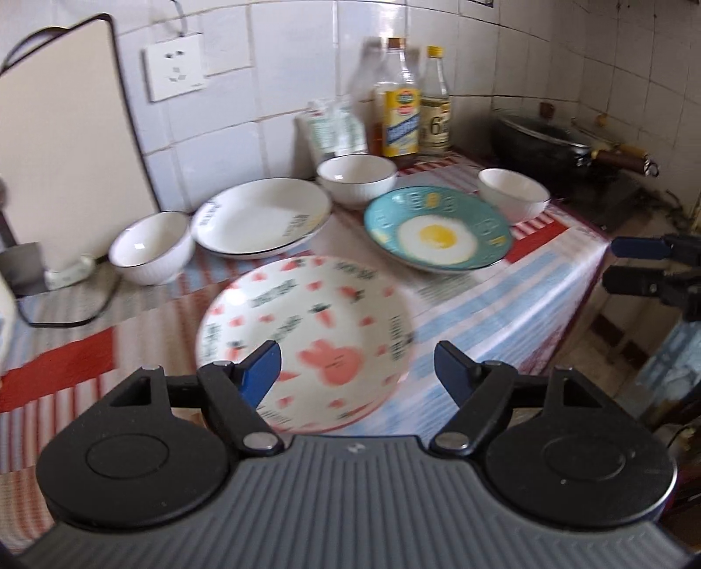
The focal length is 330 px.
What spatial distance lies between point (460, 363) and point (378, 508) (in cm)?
7.6

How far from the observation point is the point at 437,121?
0.592 m

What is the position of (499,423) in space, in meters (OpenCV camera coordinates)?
(0.036, 0.038, 0.069)

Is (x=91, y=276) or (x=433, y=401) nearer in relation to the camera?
(x=433, y=401)

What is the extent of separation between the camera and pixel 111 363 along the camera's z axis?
28.4cm

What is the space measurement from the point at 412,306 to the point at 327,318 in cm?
9.3

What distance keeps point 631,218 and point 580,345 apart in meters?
0.670

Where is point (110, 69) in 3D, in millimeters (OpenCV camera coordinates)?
(-333, -277, 288)

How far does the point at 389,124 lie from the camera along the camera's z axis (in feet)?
1.803

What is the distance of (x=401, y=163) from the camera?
2.002 ft

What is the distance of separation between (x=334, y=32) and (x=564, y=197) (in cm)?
62.1

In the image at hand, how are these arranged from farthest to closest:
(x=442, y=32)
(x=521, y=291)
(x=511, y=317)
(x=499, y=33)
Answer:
(x=499, y=33)
(x=442, y=32)
(x=521, y=291)
(x=511, y=317)

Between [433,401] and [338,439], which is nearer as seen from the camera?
[338,439]

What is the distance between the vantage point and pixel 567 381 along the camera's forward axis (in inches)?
3.08

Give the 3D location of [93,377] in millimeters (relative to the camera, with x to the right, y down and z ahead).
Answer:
(-294, 121, 267)

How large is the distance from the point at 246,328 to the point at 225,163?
32.1 cm

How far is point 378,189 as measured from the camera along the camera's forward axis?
455 millimetres

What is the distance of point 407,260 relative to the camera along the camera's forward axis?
0.367 metres

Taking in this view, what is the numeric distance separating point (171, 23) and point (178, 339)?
17.28 inches

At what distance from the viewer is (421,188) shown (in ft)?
1.611

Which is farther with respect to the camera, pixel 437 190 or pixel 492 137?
pixel 492 137

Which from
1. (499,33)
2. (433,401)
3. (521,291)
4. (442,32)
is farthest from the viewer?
(499,33)

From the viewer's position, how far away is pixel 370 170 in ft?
1.707
